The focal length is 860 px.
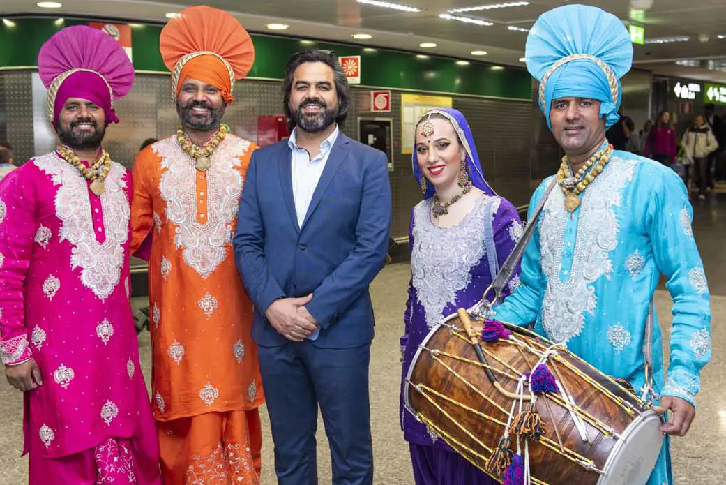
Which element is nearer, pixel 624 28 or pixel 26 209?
pixel 624 28

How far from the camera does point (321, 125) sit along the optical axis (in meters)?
3.24

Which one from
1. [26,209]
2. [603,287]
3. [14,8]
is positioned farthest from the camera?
[14,8]

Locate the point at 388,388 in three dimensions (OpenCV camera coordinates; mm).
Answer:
(175, 1019, 6024)

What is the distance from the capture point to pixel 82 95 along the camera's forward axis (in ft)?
10.6

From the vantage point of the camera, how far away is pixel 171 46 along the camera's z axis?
141 inches

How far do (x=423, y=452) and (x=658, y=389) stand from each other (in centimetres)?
105

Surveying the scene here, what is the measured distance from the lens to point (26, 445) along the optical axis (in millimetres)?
3271

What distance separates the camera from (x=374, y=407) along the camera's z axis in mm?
5577

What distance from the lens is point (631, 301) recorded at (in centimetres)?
241

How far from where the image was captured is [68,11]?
959cm

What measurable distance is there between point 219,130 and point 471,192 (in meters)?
1.10

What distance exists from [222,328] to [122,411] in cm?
50

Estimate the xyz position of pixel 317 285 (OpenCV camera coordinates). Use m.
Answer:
(-0.17, 0.16, 3.19)

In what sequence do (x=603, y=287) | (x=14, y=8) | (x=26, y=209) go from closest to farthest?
(x=603, y=287)
(x=26, y=209)
(x=14, y=8)

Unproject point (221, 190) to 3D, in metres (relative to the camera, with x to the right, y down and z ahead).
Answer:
(-0.57, -0.21, 3.48)

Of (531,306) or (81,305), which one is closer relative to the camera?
(531,306)

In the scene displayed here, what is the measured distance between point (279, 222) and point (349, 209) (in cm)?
27

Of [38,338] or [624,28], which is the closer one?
[624,28]

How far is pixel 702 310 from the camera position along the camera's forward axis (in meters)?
2.30

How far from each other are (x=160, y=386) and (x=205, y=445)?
1.00ft

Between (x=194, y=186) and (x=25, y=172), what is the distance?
643 mm

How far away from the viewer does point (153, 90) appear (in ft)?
34.9
